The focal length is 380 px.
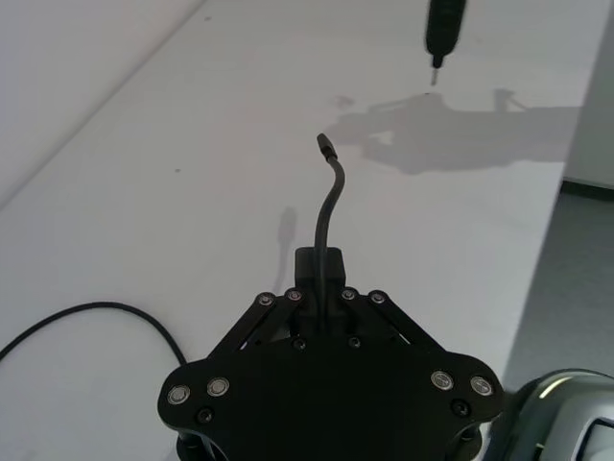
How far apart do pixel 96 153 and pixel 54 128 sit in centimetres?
4.5

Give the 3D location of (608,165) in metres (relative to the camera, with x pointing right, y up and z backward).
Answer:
(0.790, 0.174, -0.976)

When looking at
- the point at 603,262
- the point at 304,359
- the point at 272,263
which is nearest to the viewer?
the point at 304,359

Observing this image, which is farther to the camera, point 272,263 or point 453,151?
point 453,151

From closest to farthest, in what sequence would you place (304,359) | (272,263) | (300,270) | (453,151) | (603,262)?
(304,359) → (300,270) → (272,263) → (453,151) → (603,262)

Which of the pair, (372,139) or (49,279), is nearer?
(49,279)

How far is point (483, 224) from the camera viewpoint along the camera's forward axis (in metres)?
0.320

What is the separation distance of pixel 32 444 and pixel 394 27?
604 millimetres

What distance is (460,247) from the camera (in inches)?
12.11

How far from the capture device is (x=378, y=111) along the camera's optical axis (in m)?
0.423

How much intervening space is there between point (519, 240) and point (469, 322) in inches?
3.56

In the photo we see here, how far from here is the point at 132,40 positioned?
0.468 metres

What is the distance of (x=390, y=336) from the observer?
134 millimetres

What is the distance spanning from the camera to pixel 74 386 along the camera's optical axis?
260mm

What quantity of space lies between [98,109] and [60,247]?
0.637 feet

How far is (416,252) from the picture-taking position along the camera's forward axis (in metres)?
0.307

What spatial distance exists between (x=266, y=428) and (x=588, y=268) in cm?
118.2

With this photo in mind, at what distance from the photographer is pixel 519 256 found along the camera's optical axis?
29.9 cm

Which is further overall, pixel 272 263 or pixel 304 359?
pixel 272 263

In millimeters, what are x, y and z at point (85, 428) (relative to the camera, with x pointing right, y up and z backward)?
(-143, -128, -243)

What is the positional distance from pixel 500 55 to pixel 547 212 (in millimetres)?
252

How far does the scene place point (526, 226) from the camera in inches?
12.46

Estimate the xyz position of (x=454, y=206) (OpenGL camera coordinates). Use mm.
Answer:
(131, 23, -333)
